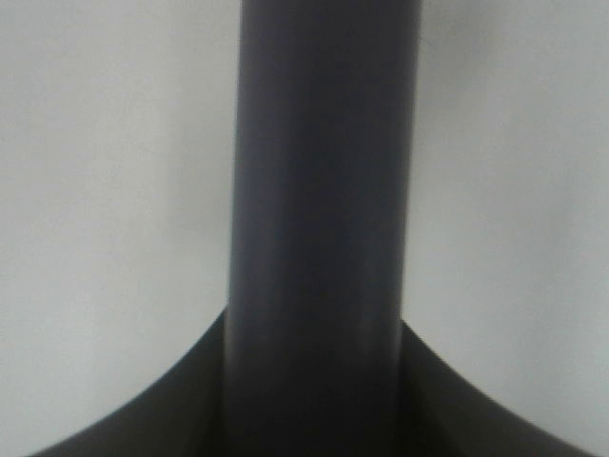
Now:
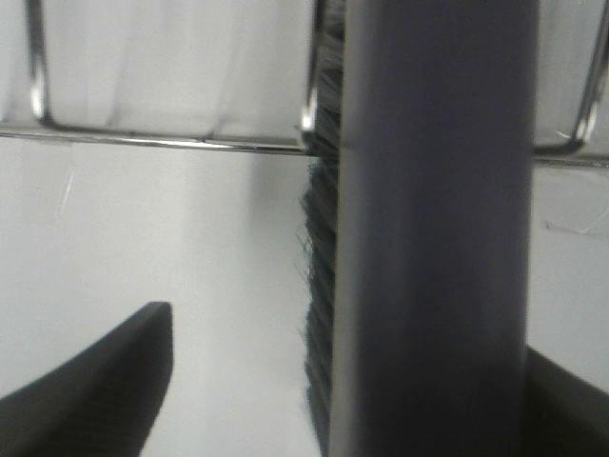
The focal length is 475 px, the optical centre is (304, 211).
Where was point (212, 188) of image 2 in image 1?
out of view
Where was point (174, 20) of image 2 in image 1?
out of view
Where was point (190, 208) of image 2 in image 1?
out of view
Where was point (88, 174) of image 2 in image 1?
out of view
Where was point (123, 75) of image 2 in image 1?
out of view
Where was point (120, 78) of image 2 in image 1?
out of view
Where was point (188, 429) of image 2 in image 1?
[137, 165]
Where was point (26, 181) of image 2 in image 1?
out of view
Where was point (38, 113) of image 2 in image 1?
out of view
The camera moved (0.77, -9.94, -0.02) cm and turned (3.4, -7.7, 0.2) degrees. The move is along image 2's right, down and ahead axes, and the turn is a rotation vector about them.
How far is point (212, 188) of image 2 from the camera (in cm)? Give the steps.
Match in image 1: out of view, so can't triangulate
Estimated depth ≈ 18.1 cm
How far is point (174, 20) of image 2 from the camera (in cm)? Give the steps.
Match in image 1: out of view, so can't triangulate
Estimated depth ≈ 16.8 cm
